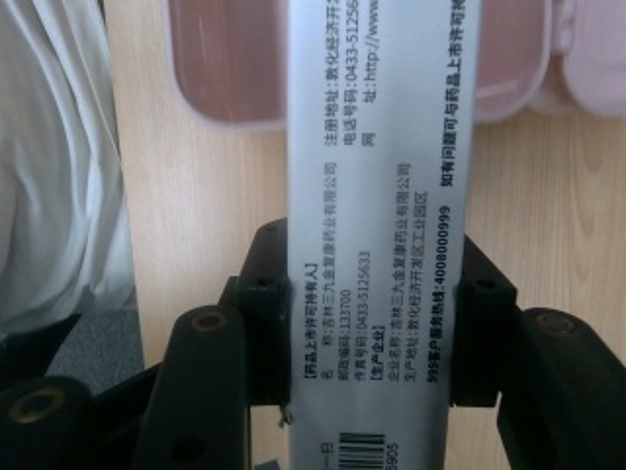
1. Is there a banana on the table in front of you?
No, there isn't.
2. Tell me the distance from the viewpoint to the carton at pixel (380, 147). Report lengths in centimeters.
~7.1 cm
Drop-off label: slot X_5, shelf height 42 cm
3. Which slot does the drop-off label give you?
The label gives slot X_5.
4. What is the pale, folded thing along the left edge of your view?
A piece of white cloth
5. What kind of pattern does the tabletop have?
The tabletop has a light wood-grain pattern.
